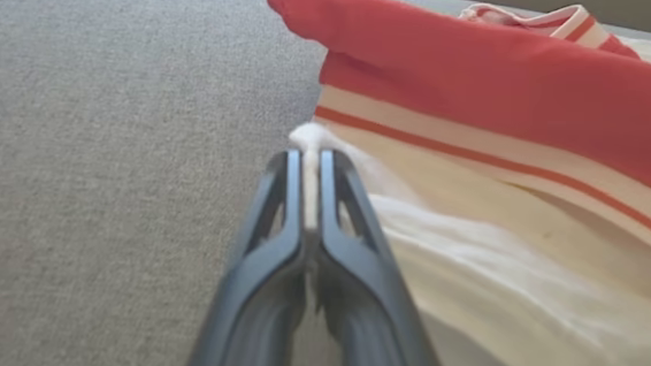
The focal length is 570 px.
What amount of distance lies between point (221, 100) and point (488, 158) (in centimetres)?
9.9

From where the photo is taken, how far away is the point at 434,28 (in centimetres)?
16.3

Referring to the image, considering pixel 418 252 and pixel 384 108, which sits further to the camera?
pixel 384 108

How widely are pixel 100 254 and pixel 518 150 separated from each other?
0.407ft

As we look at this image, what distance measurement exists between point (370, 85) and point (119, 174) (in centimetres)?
8.5

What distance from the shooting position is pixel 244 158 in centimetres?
19.6

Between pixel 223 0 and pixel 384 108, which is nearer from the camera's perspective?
pixel 384 108

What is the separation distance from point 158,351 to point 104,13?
15.1cm

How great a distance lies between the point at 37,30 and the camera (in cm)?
21.7

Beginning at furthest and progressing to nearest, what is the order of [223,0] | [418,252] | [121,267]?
[223,0] > [121,267] > [418,252]

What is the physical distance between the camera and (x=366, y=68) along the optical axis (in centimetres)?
17.6

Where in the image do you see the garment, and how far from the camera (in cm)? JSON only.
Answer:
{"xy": [606, 115], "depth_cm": 16.3}

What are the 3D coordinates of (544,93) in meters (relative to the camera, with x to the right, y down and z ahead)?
(0.063, -0.026, 0.164)

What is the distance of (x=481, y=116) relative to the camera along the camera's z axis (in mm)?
171

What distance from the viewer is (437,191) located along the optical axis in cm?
16.5

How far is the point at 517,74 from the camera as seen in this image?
16.3 centimetres

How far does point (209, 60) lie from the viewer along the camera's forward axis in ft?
0.735

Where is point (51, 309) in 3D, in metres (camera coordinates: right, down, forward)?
(-0.071, 0.032, 0.152)
